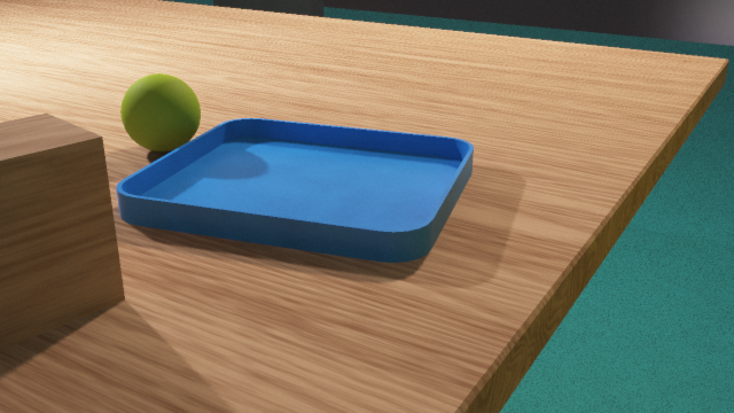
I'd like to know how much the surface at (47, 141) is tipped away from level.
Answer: roughly 0°
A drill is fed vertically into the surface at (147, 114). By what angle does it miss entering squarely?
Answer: roughly 76°
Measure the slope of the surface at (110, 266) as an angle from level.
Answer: roughly 90°
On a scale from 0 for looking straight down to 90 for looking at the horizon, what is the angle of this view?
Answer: roughly 67°
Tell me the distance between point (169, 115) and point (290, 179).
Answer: roughly 9.7 centimetres
